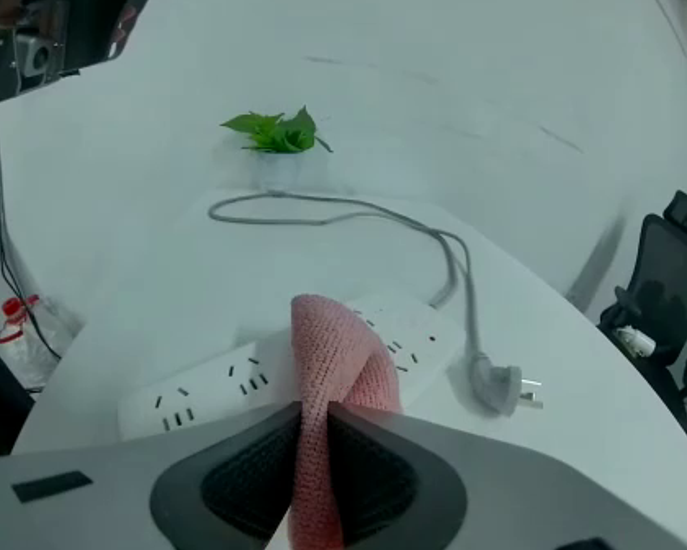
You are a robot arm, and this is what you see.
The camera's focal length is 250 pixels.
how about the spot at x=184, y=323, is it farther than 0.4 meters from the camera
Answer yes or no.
No.

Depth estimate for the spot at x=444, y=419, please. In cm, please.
~15.0 centimeters.

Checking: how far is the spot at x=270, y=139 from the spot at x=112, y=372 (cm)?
~47.4 centimeters.

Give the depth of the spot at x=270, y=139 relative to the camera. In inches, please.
~17.8 inches.

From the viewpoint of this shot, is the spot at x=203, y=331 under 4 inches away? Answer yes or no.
No.

